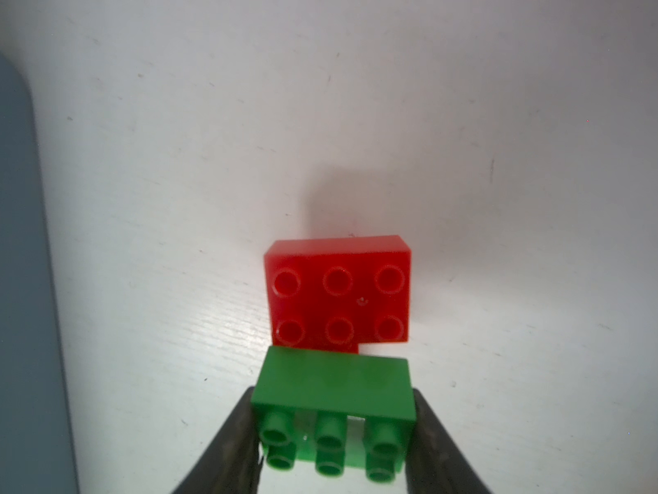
What depth does the camera see the surface at (136, 79) at?
=> roughly 106 millimetres
What depth does the camera see the surface at (455, 197) at?
=> roughly 119 millimetres
What depth does the camera see the surface at (514, 152) at?
=> roughly 114 millimetres
What depth does the camera see the surface at (205, 343) at?
=> roughly 136 millimetres
What depth does the camera see the surface at (73, 128) at?
=> roughly 111 millimetres
What depth does the camera see the surface at (70, 153) at?
=> roughly 113 millimetres
